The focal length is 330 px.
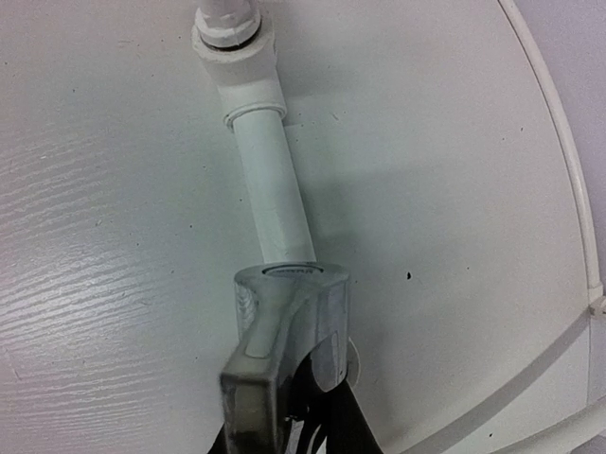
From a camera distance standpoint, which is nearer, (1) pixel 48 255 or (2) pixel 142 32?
(1) pixel 48 255

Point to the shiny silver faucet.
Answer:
(284, 331)

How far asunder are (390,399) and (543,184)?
10.76 inches

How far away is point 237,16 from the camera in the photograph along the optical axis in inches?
4.18

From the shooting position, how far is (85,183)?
14.7 centimetres

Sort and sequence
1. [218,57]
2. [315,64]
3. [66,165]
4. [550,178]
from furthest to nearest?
[550,178] → [315,64] → [66,165] → [218,57]

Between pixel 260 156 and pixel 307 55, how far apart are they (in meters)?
0.096

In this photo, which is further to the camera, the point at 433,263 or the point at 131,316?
the point at 433,263

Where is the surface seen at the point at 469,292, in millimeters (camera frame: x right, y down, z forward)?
(132, 49, 221)

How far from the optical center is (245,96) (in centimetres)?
14.9

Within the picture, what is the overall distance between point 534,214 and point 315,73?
0.819ft

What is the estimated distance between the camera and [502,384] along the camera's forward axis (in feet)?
0.749

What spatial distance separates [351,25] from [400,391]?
0.268 meters

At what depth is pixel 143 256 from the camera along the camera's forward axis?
0.505 ft

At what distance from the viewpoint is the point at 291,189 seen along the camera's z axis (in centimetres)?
15.7

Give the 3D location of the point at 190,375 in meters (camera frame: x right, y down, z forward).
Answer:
(-0.055, 0.078, 0.154)

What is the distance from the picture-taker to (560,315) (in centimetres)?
27.0

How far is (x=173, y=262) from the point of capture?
0.520 ft
